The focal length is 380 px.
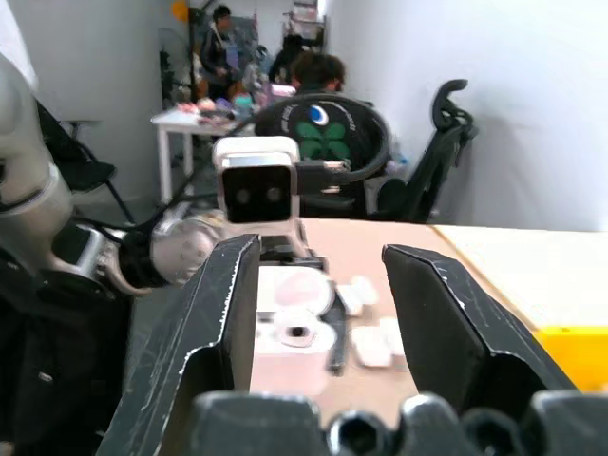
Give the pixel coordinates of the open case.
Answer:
(294,314)

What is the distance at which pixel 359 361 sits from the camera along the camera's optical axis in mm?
393

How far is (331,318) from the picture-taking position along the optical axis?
0.154 metres

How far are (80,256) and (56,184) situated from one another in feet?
0.222

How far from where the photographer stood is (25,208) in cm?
27.2

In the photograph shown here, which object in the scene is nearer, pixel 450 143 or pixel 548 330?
pixel 548 330

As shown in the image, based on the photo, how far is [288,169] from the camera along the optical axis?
20.0 centimetres

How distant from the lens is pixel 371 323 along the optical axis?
1.494 ft

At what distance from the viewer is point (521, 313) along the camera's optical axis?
0.506 meters

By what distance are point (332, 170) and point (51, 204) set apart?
8.83 inches

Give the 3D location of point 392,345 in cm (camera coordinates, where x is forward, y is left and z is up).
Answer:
(39.1, -9.8, -12.6)

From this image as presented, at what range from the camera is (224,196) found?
0.671ft

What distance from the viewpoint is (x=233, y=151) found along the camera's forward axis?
0.667 feet

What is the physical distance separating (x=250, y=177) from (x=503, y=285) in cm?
52.2

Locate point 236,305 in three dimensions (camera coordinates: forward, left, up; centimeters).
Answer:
(6.4, 1.1, -1.4)

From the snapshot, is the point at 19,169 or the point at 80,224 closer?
the point at 19,169

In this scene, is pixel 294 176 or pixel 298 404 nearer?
pixel 298 404

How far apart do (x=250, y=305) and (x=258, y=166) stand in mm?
130
